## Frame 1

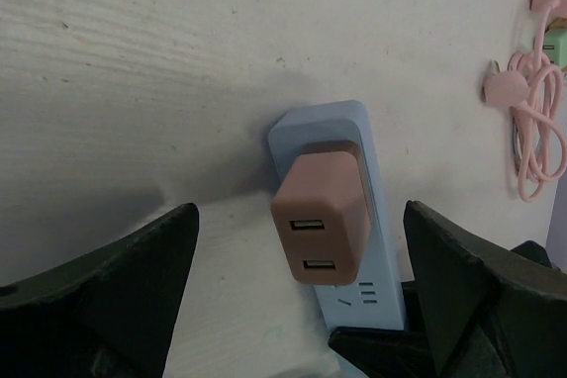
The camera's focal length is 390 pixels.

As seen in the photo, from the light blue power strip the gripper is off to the left.
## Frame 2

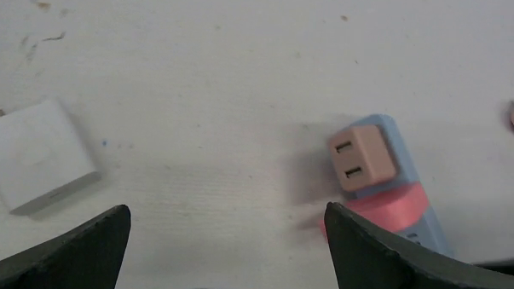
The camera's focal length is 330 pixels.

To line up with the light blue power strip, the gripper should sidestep right.
